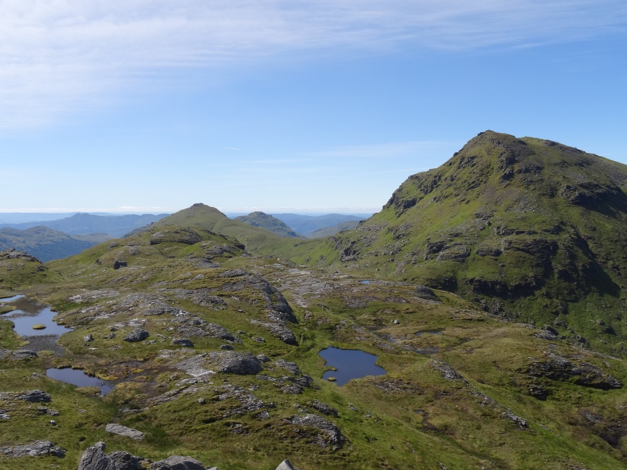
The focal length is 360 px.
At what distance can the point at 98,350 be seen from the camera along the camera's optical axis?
76.2 m

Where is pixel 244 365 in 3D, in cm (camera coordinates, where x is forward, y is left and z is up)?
(6629, 1253, -2422)

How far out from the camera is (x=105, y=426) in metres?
48.1

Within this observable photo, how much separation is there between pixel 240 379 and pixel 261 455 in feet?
58.2

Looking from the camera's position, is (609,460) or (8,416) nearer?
(8,416)

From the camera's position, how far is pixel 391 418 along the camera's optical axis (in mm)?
65005

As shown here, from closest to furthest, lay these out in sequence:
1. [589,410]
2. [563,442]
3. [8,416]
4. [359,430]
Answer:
[8,416] < [359,430] < [563,442] < [589,410]

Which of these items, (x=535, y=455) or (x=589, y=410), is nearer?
(x=535, y=455)

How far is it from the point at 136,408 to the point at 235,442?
58.0ft

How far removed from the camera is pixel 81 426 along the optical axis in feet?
153

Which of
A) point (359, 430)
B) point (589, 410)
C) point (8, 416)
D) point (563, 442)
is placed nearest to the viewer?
point (8, 416)

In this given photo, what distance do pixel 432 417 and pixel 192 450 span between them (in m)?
47.1

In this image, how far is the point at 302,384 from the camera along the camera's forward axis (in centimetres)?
6658

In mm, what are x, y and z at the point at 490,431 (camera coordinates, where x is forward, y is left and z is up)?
(66248, -32100, -36170)

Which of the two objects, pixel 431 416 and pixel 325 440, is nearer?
pixel 325 440

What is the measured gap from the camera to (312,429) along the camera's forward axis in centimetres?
5165

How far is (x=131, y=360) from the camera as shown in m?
70.9

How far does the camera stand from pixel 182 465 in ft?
126

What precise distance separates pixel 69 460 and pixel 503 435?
219ft

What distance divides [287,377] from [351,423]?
15.0 meters

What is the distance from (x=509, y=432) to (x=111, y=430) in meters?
65.6

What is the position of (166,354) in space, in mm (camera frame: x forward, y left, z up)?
(72808, 29564, -24455)

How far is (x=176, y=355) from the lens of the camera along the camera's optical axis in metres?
72.1
